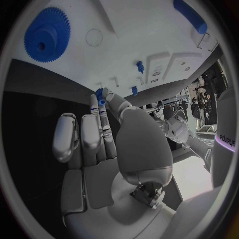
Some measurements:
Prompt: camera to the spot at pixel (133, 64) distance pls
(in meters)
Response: about 0.128 meters

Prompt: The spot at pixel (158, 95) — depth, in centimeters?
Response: about 41.4 centimeters

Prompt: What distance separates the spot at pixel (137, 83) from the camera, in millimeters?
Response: about 212 millimeters

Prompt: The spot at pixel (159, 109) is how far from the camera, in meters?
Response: about 1.284 meters

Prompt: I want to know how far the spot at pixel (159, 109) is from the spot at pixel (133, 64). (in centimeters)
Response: about 145.2 centimeters

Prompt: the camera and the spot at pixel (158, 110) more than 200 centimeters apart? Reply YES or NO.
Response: NO

